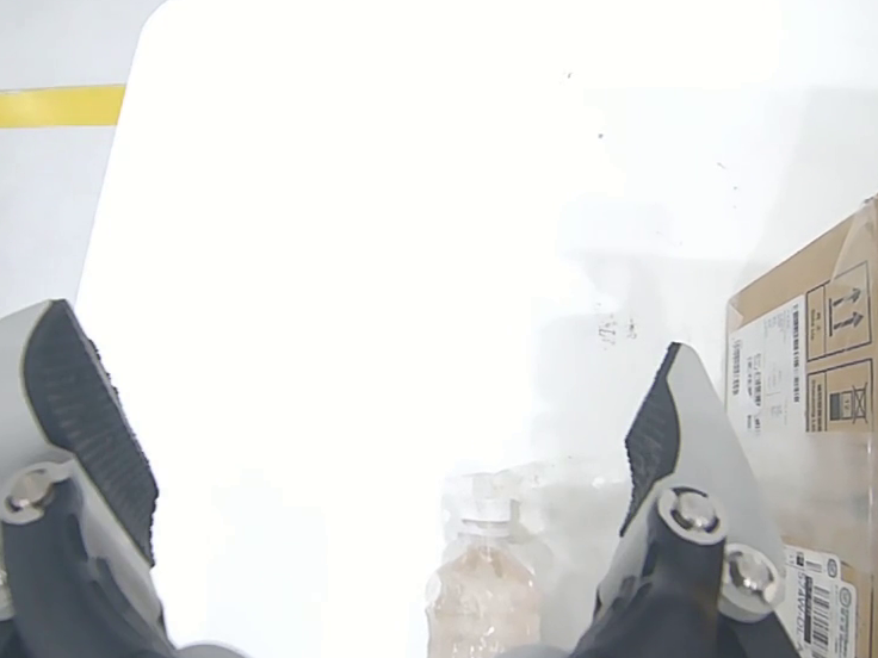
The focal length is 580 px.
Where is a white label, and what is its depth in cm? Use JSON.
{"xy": [765, 357], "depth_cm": 27.2}
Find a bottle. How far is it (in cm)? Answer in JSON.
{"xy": [484, 597], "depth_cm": 32.1}
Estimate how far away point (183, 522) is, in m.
0.397
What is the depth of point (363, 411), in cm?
39.1
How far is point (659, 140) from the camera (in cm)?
40.4
